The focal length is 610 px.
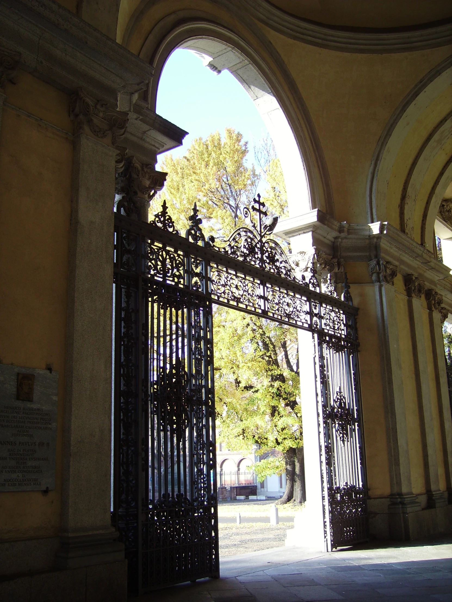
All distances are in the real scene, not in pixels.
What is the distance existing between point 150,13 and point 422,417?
7774 millimetres

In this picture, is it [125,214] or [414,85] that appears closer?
[125,214]

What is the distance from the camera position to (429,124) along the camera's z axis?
11.4m

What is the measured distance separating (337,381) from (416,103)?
5.16 m

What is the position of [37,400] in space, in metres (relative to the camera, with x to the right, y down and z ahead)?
(-1.49, 0.79, 4.87)

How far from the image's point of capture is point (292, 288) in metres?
8.99

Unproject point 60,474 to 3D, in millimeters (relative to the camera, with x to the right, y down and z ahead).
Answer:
(-1331, 1401, 4930)

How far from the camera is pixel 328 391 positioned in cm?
925

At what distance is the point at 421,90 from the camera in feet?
35.0

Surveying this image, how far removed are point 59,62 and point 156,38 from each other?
2.54 meters

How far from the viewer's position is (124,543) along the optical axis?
570cm

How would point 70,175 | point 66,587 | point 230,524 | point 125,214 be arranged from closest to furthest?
1. point 66,587
2. point 70,175
3. point 125,214
4. point 230,524

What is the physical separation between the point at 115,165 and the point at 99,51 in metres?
1.08

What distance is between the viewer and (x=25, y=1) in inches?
200

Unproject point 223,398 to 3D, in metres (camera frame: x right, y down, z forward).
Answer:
(-0.05, 2.31, 14.45)

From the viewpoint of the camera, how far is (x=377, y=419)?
9.86 metres

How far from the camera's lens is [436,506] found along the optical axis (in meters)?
10.3

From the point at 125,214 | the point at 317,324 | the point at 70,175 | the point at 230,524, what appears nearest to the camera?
the point at 70,175

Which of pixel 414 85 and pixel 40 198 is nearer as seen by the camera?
pixel 40 198

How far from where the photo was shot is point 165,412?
634 cm

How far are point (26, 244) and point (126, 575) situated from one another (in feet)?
9.43

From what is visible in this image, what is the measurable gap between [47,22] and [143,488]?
433 cm

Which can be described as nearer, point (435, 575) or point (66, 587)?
point (66, 587)
